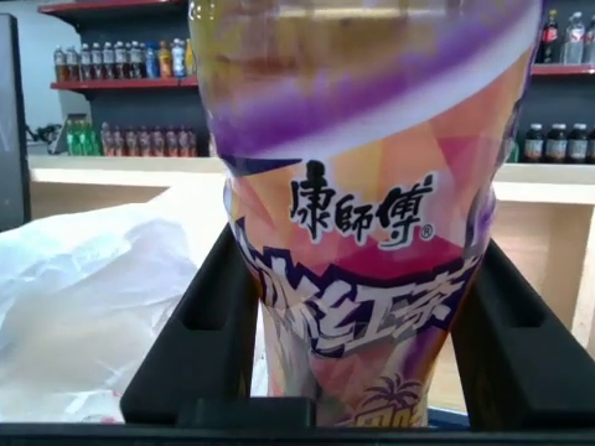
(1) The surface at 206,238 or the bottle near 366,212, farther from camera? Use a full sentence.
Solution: Between the surface at 206,238 and the bottle near 366,212, the greater distance from the camera belongs to the surface at 206,238.
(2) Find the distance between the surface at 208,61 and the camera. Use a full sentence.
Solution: The distance from the camera to the surface at 208,61 is 6.5cm.
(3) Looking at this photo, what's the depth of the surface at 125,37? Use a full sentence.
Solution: The depth of the surface at 125,37 is 205.3cm.
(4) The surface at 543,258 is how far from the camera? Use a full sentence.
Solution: The surface at 543,258 sits 51.4cm from the camera.
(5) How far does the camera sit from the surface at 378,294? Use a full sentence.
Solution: The distance from the camera to the surface at 378,294 comes out to 7.8cm.
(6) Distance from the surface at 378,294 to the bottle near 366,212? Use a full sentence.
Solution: The bottle near 366,212 and the surface at 378,294 are 1.9cm apart.
